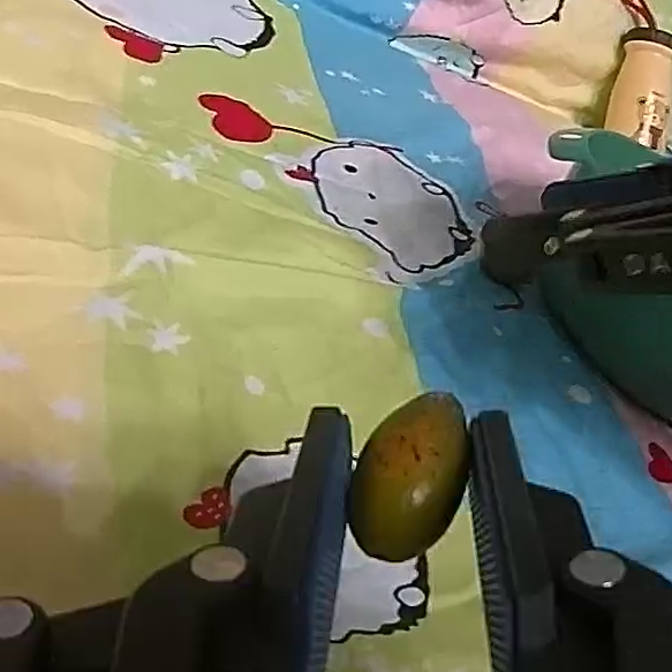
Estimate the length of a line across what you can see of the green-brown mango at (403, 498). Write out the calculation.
Actual span ~ 3.0 cm
Opposite edges: (384, 561), (436, 393)
Apparent span = sqrt((436 - 384)**2 + (561 - 393)**2) = 176 px
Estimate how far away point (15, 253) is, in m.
0.200
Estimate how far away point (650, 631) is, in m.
0.066
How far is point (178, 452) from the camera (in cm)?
18.5
